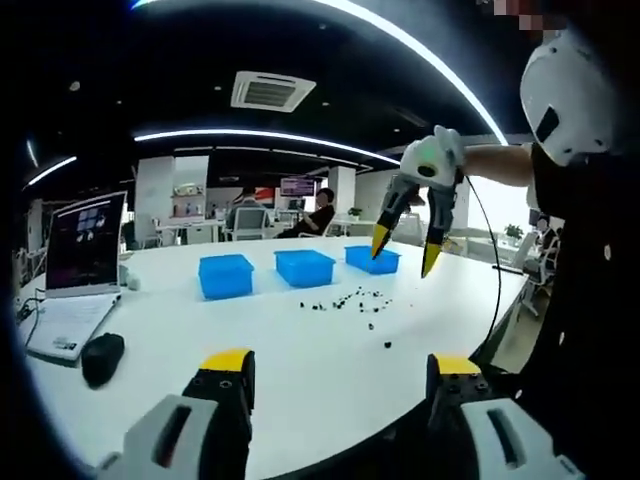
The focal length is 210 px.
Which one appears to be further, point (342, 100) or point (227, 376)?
point (342, 100)

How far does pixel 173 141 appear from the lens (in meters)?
2.93

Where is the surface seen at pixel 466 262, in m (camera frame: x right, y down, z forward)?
(0.612, 0.018, 0.843)

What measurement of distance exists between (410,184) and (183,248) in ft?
3.42

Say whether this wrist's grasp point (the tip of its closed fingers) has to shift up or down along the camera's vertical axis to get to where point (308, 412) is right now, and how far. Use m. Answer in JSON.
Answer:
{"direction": "down", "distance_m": 0.089}

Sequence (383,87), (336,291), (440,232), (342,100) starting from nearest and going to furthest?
(440,232) < (336,291) < (383,87) < (342,100)

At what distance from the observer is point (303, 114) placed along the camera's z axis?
2707mm

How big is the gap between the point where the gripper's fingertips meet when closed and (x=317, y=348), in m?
0.15

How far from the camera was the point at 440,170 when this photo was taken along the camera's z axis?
0.22 m

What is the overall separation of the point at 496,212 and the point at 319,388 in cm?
458.3

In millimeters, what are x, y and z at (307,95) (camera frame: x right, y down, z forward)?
(-359, -2159, 2158)

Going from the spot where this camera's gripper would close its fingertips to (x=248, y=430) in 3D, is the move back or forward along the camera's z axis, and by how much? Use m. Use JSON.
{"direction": "back", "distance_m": 0.066}

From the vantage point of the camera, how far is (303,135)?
3502 mm

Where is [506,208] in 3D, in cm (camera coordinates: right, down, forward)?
(336.1, -98.1, 302.0)

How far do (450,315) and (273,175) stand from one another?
5.07 m

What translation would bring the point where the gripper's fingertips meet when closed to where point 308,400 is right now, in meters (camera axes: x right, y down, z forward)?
(-0.023, 0.086, 0.044)

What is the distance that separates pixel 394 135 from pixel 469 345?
13.386 ft

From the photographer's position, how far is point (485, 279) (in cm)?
58.2

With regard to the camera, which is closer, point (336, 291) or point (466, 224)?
point (336, 291)

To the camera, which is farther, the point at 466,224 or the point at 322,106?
the point at 466,224

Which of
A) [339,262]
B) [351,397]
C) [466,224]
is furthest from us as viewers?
[466,224]

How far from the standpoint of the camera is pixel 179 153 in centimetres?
341.8

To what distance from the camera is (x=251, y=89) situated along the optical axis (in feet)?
5.68

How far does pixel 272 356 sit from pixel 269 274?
0.34m

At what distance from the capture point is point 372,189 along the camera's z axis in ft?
16.66

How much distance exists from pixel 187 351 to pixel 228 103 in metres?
3.25

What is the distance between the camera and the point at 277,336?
0.28 m
